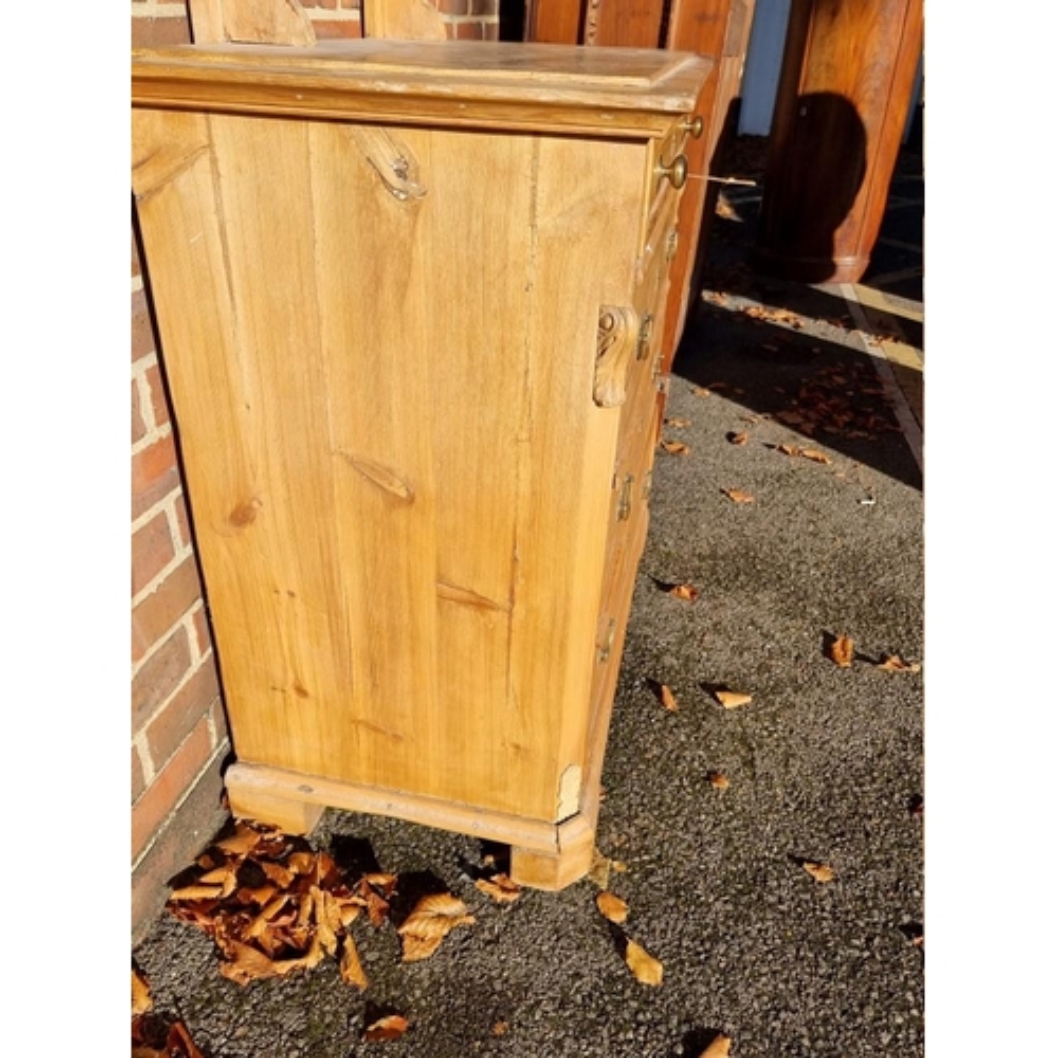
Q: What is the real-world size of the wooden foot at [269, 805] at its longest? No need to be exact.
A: 0.1 m.
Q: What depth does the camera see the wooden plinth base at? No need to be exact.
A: 1.6 m or so.
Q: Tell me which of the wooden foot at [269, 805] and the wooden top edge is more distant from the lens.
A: The wooden foot, by depth.
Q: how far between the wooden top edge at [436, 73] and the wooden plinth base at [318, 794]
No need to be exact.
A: Around 0.8 m.
